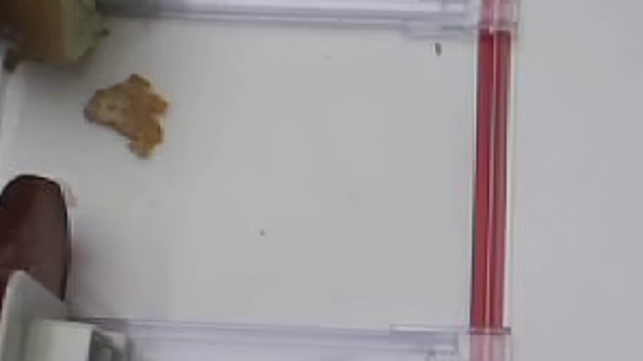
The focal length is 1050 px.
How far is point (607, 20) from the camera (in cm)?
33.8
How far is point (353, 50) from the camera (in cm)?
33.8
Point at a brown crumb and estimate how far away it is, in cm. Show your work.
Location: (126, 107)
Endpoints: (102, 89), (163, 133)
Size in pixels = sqrt((163 - 102)^2 + (133 - 89)^2) = 75 px
Actual size ≈ 2.4 cm
Distance = focal length * actual size / size in pixels = 1050 * 2.4 / 75 = 33.6 cm
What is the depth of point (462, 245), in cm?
32.5
